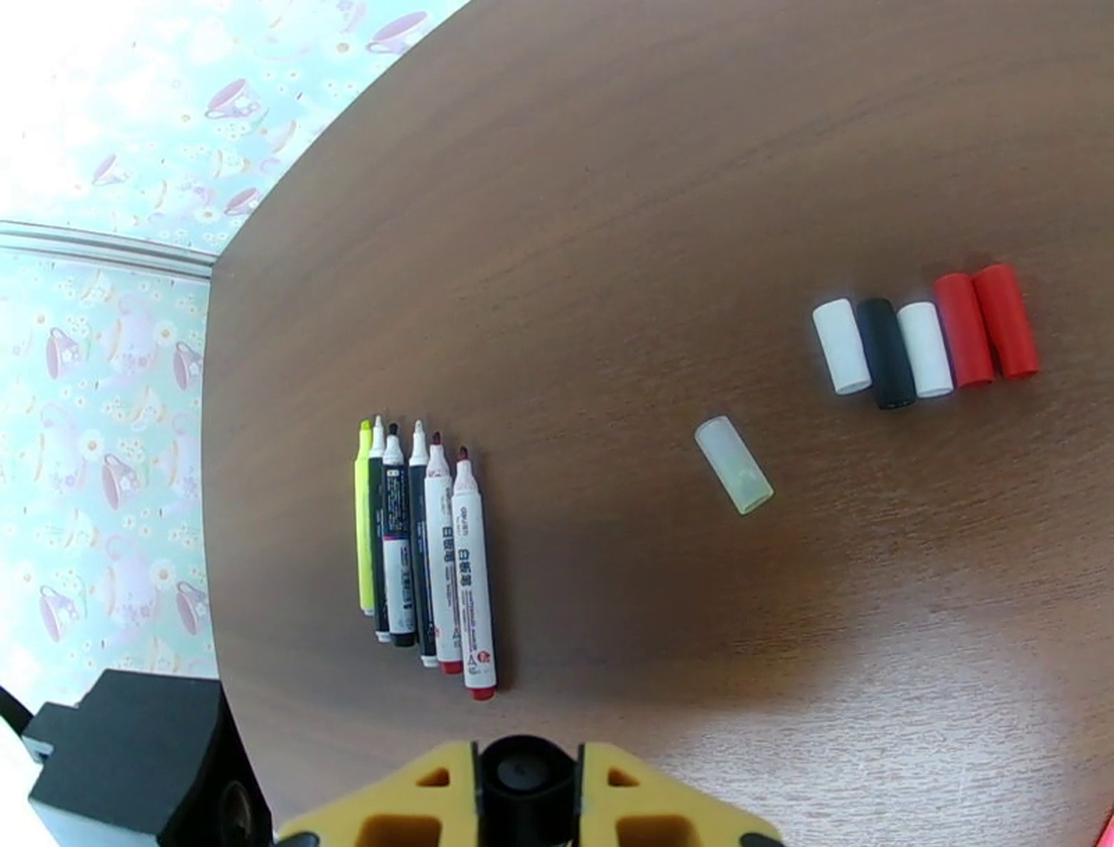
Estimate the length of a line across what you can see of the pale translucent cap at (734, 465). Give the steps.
Actual span ≈ 3.8 cm
Edges: (707, 420), (758, 505)
Apparent span = sqrt((758 - 707)^2 + (505 - 420)^2) = 99 px
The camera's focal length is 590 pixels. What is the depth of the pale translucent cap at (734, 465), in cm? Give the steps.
Distance from the camera = focal length * actual span / apparent span = 590 * 3.8 / 99 = 22.6 cm
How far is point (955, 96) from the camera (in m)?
0.153
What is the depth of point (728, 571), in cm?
22.2
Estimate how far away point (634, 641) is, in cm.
24.7
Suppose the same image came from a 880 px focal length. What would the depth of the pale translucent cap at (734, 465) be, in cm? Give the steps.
Distance from the camera = focal length * actual span / apparent span = 880 * 3.8 / 99 = 33.8 cm
